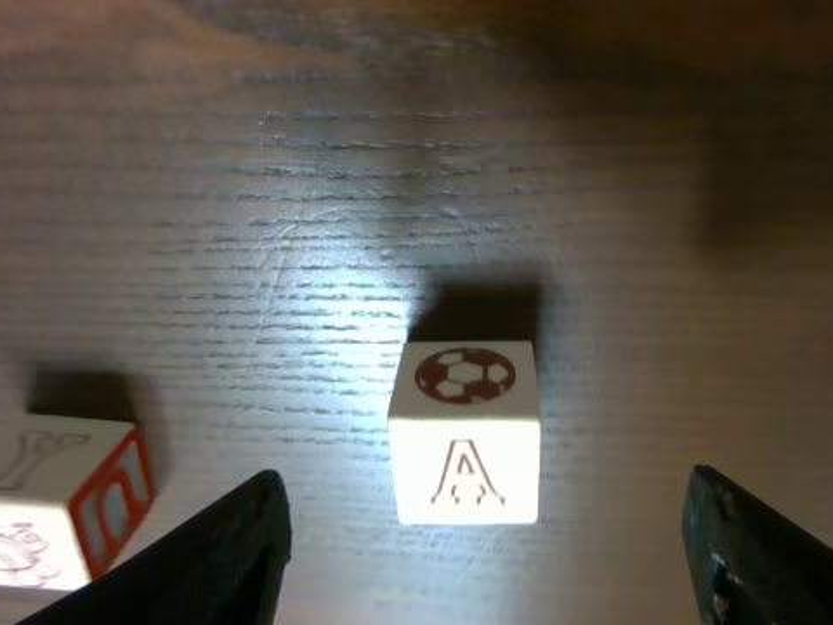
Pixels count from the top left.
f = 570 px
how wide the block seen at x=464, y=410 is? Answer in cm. 3.0 cm.
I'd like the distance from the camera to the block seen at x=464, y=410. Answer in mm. 112 mm.
